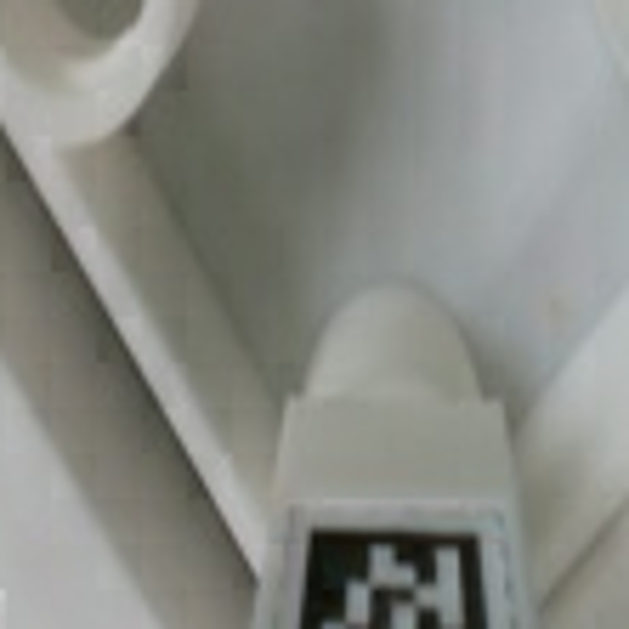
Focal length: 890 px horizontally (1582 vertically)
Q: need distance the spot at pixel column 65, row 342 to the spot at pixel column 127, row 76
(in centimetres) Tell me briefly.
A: Around 3.5 cm, point to point.
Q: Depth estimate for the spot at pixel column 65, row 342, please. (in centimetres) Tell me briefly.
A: Maybe 14.3 cm.
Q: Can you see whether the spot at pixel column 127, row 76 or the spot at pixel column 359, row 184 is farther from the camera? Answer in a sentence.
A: The spot at pixel column 359, row 184 lies farther out.
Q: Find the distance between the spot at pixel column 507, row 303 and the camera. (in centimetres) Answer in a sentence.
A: The camera is 14.8 cm from the spot at pixel column 507, row 303.
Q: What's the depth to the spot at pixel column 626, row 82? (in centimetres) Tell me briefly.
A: Roughly 13.7 cm from the viewpoint.
